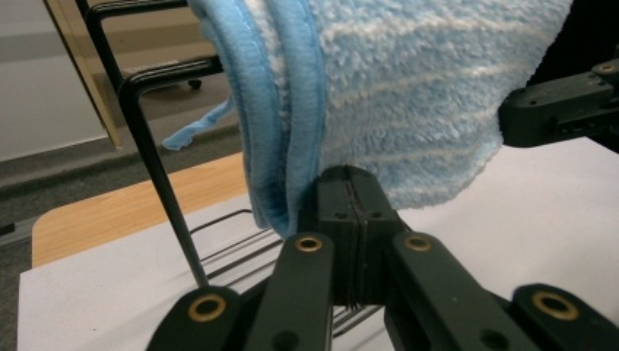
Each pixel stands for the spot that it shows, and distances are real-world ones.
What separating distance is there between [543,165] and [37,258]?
678 mm

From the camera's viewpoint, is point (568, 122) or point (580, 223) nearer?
point (568, 122)

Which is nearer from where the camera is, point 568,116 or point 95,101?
point 568,116

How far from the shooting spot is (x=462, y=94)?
0.118m

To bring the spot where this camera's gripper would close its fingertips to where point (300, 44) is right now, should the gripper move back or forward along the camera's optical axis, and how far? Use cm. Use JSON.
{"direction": "back", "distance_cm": 3.4}

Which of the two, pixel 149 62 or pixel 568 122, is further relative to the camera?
pixel 149 62

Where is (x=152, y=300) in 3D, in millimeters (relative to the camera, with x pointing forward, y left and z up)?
(294, 147, -117)

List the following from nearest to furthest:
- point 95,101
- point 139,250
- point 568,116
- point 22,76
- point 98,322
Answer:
1. point 568,116
2. point 98,322
3. point 139,250
4. point 22,76
5. point 95,101

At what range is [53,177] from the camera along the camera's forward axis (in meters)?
1.176

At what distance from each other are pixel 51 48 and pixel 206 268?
110.4cm

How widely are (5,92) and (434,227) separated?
1323mm

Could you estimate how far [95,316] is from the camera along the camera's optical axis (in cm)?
28.0

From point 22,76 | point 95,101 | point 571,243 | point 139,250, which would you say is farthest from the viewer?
point 95,101

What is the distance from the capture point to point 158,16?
1.133 m

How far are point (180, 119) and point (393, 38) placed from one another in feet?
5.104

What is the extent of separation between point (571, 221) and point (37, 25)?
137.9 cm

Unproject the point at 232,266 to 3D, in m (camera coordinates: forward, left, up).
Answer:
(0.326, 0.080, -0.094)

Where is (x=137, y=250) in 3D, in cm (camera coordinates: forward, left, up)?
(33.0, 18.0, -7.9)

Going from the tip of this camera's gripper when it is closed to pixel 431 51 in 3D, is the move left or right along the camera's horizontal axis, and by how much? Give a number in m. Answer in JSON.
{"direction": "right", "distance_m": 0.031}

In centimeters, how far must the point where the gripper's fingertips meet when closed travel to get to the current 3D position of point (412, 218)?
30.5

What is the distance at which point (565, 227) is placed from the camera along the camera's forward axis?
40.0 centimetres

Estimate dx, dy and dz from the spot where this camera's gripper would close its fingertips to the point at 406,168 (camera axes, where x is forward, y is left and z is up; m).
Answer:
(0.008, -0.027, 0.010)

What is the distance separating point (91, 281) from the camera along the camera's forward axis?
0.303 metres

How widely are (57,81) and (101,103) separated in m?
0.150

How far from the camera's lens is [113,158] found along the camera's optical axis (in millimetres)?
1279

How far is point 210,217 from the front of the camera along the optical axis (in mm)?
370

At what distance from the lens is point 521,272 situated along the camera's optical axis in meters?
0.348
